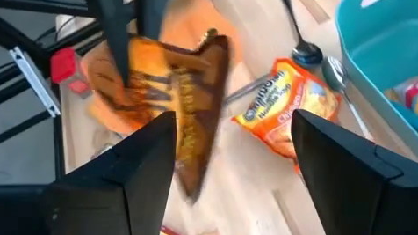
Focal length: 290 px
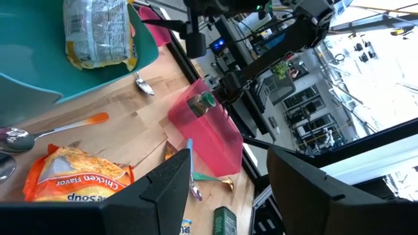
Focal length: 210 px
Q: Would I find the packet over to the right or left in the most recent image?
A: Left.
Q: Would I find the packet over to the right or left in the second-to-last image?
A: Right.
